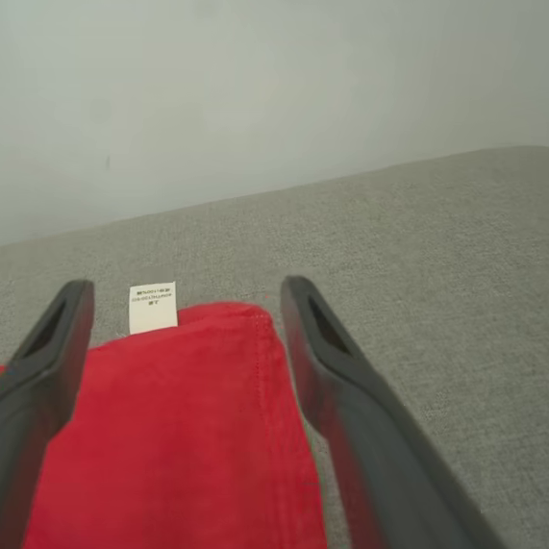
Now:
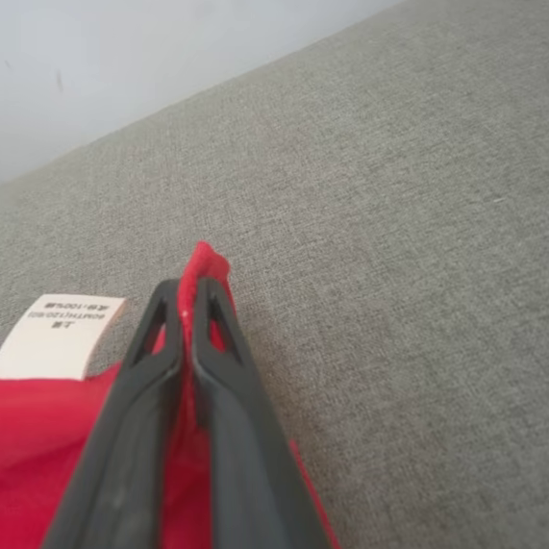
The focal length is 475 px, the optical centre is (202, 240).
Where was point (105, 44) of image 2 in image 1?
[148, 150]
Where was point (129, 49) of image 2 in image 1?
[165, 157]
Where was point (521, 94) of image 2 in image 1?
[428, 245]
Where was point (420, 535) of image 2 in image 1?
[324, 462]
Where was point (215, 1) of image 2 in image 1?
[238, 138]
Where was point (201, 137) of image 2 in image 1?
[219, 231]
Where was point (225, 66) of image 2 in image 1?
[235, 185]
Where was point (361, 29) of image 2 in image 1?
[339, 183]
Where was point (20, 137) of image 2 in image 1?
[60, 203]
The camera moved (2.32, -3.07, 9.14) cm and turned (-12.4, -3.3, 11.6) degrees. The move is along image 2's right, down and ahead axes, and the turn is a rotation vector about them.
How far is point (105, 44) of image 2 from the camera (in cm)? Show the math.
Match in image 1: (148, 150)
Lens distortion: small
Without the rotation = (148, 150) rotated by (12.4, 3.3, -11.6) degrees = (144, 50)
Disparity in x = 144 − 105 = 39 px
Pixels from centre = 144 − 202 = -58 px
Depth = (focal length × move right − pixels from centre × move ahead) ÷ disparity = (475 × 2.32 − (-58) × 9.14) ÷ 39 = (1102 − (-530.12)) ÷ 39 = 1632.12 ÷ 39 = 41.8 cm
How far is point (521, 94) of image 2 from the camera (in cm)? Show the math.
Match in image 1: (428, 245)
Lens distortion: small
Without the rotation = (428, 245) rotated by (12.4, 3.3, -11.6) degrees = (456, 88)
Disparity in x = 456 − 521 = -65 px
Pixels from centre = 456 − 202 = 254 px
Depth = (focal length × move right − pixels from centre × move ahead) ÷ disparity = (475 × 2.32 − 254 × 9.14) ÷ (-65) = (1102 − 2321.56) ÷ (-65) = -1219.56 ÷ (-65) = 18.8 cm
